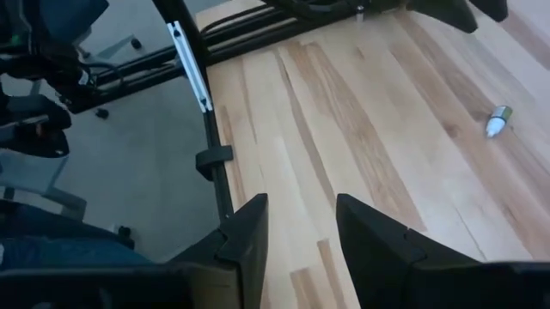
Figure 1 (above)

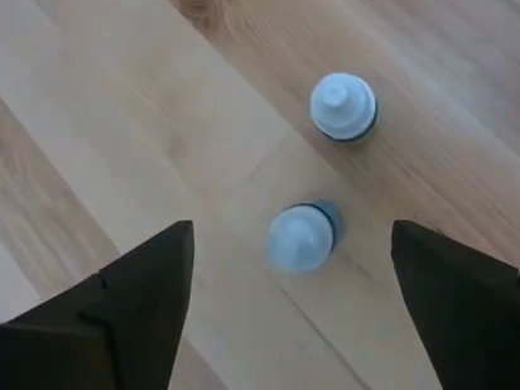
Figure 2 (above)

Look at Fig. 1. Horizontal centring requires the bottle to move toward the left.
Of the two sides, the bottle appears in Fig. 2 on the right.
